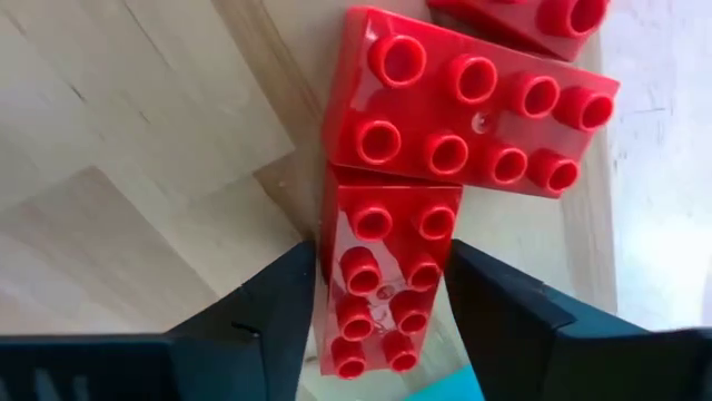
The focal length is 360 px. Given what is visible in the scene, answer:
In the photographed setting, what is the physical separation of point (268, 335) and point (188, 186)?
5.0 cm

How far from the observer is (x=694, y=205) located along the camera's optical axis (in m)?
0.139

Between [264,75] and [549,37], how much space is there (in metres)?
0.063

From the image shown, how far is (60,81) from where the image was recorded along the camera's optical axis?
0.255 feet

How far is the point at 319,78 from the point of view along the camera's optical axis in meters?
0.089

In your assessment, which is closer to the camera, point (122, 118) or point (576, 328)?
point (576, 328)

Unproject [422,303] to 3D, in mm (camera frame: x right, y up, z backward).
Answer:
(19, -29, -100)

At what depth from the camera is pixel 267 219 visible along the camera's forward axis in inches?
4.05

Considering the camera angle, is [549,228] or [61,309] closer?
[61,309]

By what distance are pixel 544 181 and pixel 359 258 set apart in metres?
0.048

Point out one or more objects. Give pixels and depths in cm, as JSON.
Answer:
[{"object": "red brick", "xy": [378, 283], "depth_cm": 9.0}]

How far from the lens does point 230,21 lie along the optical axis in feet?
0.261

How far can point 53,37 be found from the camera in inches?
2.92

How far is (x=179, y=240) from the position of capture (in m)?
0.100

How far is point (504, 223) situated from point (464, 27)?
0.215 feet

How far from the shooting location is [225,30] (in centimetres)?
8.0

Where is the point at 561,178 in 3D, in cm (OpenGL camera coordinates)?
(5.2, 0.5, -9.0)

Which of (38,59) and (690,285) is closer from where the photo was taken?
(38,59)
